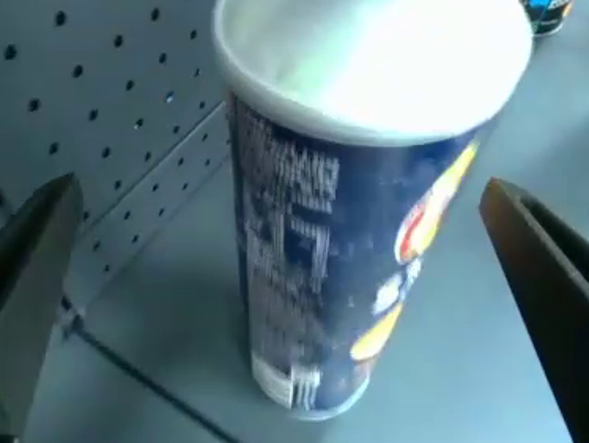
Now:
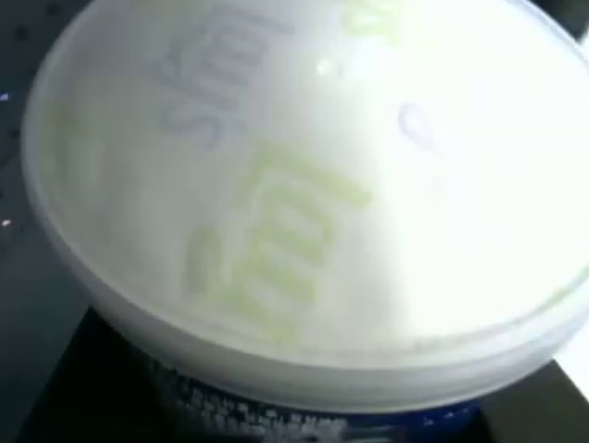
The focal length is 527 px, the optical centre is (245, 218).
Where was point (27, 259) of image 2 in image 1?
[201, 220]
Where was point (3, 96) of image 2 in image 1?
[199, 72]
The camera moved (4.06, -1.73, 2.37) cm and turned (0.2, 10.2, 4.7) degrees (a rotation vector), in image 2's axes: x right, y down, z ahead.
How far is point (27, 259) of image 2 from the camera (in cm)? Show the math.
Same point in image 1: (201, 220)
Lens distortion: small
With the camera's turn undone = (201, 220) rotated by (-0.2, -10.2, -4.7) degrees = (105, 230)
Parallax in x = 105 - 27 = 78 px
Pixels from centre = 105 - 245 = -140 px
Depth = (focal length * move right - pixels from centre * move ahead) / parallax = (527 * 4.06 - (-140) * 2.37) / 78 = (2139.62 - (-331.8)) / 78 = 2471.42 / 78 = 31.7 cm
